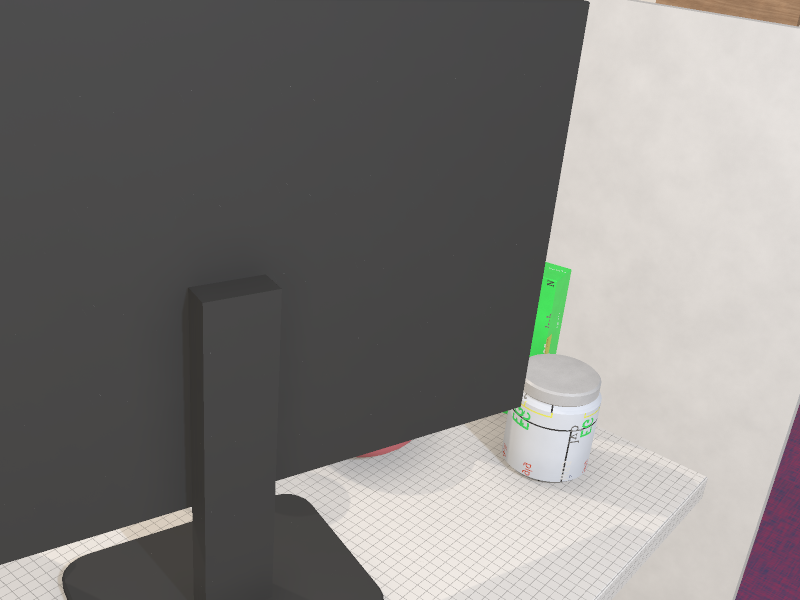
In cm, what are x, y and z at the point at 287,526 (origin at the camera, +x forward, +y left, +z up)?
(77.9, 9.9, -19.9)

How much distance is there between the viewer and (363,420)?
0.715 m

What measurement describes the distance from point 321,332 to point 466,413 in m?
0.189

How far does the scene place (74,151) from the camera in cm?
50.2

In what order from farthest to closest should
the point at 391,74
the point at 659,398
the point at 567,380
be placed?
the point at 659,398 > the point at 567,380 > the point at 391,74

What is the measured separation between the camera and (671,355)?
1223mm

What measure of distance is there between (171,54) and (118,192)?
0.087 m

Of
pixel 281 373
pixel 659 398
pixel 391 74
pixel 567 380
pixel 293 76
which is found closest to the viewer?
pixel 293 76

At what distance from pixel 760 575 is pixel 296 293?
157.1cm

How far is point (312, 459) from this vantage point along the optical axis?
702 mm

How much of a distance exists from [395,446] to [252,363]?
11.86 inches

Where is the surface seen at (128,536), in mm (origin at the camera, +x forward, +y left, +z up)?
(764, 234, -204)

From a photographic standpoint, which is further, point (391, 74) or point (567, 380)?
point (567, 380)

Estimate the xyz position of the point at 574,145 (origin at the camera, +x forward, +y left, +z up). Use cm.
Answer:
(122.7, -24.2, 21.4)

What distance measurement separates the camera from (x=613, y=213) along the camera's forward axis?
3.996ft

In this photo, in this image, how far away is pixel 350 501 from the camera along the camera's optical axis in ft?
2.732

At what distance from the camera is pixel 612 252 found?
123.6 cm

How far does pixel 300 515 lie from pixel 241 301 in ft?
0.960

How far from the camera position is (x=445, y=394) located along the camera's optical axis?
757 millimetres

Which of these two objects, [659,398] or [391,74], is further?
[659,398]

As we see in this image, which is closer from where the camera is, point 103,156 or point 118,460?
point 103,156

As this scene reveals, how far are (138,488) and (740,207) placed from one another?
0.814 m

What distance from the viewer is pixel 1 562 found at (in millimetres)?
585
